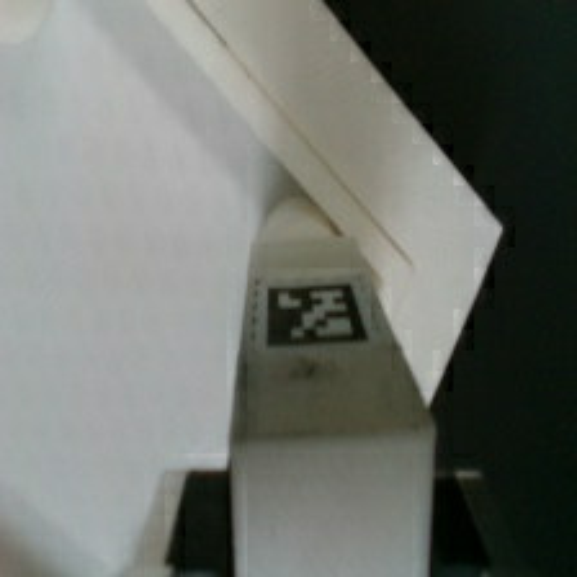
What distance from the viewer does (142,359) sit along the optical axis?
0.156 metres

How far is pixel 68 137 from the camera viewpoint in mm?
142

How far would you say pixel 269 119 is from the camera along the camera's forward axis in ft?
0.385

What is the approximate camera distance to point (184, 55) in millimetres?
138

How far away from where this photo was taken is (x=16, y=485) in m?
0.162

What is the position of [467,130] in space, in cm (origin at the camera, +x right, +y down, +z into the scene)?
(6.3, -3.1, 14.8)

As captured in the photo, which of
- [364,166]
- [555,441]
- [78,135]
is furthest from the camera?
[555,441]

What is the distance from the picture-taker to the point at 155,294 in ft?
0.498

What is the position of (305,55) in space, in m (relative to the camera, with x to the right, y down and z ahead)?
(0.004, -0.036, 0.115)

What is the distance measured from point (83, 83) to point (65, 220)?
2.8 cm

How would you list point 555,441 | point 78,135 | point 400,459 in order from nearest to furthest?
point 400,459 < point 78,135 < point 555,441

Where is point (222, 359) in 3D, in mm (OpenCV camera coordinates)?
(-27, 16, 157)

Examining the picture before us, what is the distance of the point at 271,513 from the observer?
0.198ft

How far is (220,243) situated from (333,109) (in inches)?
2.13

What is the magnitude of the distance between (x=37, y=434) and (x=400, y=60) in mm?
159

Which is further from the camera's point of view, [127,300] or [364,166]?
[127,300]

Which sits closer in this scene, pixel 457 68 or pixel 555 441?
pixel 457 68

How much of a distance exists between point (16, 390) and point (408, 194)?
0.149 meters

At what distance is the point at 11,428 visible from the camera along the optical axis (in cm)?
15.8

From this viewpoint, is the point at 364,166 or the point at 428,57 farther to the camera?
the point at 428,57

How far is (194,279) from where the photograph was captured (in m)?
0.151

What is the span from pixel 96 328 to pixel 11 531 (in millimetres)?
64

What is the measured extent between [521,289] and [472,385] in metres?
0.028
